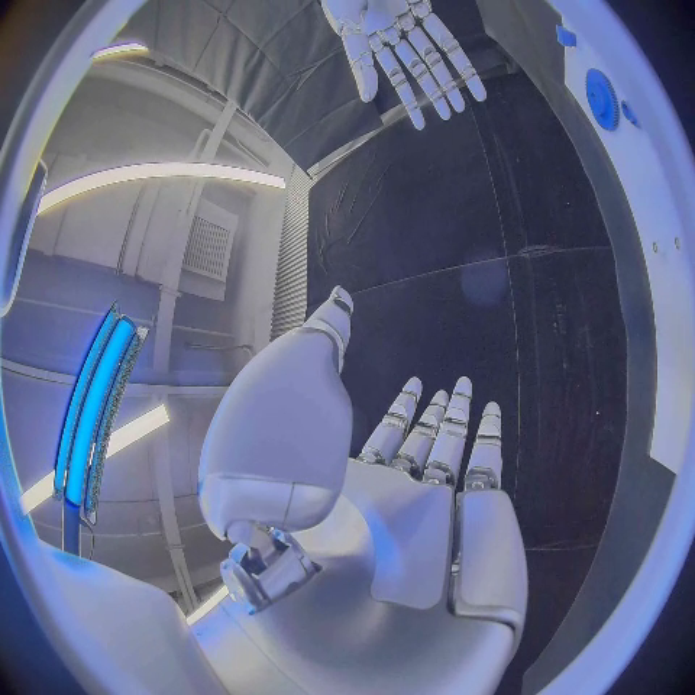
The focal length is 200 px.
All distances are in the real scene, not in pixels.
the spot at x=322, y=155 to the spot at x=495, y=312 straight line:
127.6 cm
the spot at x=322, y=155/the spot at x=508, y=394 farther from lens:
the spot at x=322, y=155
farther of the spot at x=422, y=314 and the spot at x=495, y=312:
the spot at x=422, y=314
camera range to the spot at x=436, y=335:
63.9 cm
the spot at x=364, y=338 distance to camera:
85.7 cm
sensor-to-spot at x=356, y=193 distance:
94.5 cm
the spot at x=436, y=335 → the spot at x=422, y=314 length:
8.2 cm
